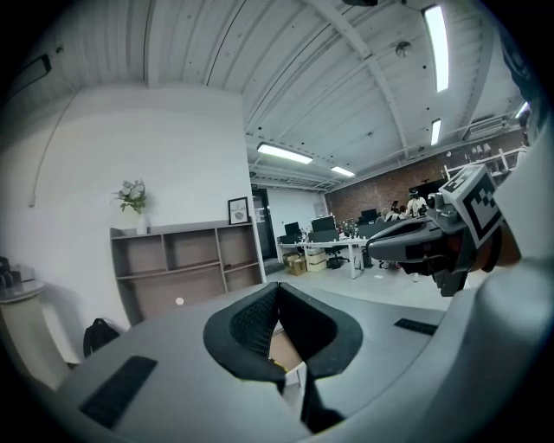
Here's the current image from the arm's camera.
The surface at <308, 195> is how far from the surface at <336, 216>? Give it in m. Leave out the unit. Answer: 1.61
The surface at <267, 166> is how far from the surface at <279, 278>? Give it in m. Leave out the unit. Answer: 2.84
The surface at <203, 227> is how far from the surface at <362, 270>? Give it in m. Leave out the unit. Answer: 3.18
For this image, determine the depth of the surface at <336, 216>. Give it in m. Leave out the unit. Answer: 5.53
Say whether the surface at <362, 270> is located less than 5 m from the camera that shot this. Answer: Yes
